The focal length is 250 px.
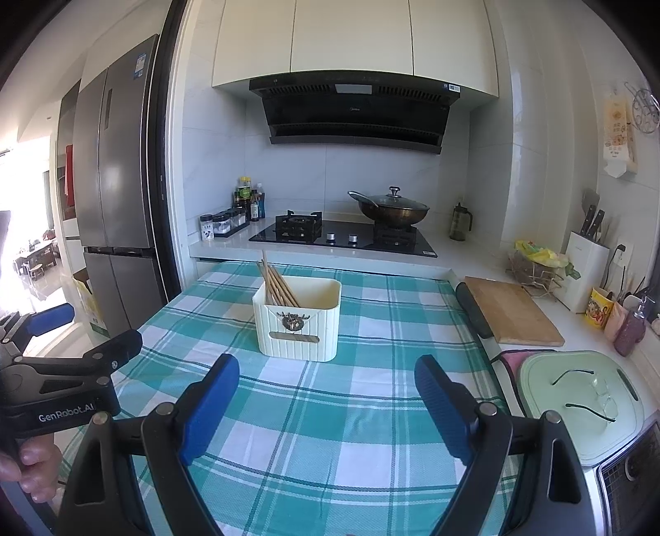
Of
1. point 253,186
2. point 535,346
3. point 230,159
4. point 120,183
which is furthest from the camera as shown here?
point 253,186

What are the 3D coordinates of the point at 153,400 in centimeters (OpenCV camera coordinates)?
(-31.7, 21.3, 35.2)

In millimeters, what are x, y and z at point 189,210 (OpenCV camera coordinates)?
(-570, -312, 918)

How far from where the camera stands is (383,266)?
85.1 centimetres

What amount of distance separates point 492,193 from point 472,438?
1.137 metres

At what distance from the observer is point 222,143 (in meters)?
1.048

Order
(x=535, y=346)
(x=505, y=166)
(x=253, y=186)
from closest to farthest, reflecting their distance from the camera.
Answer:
(x=535, y=346) < (x=505, y=166) < (x=253, y=186)

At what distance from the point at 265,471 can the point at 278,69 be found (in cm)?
125.5

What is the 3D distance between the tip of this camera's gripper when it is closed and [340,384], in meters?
0.346

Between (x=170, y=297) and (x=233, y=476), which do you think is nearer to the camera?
(x=233, y=476)

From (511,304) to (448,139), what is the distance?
1.010 m

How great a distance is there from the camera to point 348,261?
2.849 ft

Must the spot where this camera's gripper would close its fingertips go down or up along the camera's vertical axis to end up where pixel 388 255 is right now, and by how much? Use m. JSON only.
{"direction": "up", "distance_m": 0.141}

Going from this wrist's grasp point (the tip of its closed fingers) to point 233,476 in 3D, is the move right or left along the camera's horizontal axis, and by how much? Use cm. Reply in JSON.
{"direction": "left", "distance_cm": 13.0}

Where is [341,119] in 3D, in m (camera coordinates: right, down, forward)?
(0.075, -0.791, 1.023)

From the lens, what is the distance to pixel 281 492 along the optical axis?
24.9 cm

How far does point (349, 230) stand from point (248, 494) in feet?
3.620

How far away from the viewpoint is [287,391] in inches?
16.54

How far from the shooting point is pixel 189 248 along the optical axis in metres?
0.953

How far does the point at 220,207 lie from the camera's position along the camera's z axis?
3.789ft

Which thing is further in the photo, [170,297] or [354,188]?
[354,188]

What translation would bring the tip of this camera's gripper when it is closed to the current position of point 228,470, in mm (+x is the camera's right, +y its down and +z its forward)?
(-139, 226, 139)

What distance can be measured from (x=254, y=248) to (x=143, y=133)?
2.353ft

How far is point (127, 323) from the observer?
120.0 cm

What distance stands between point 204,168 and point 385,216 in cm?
82.1

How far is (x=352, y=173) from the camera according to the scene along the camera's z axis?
1.272 metres

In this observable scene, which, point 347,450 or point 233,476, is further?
point 347,450
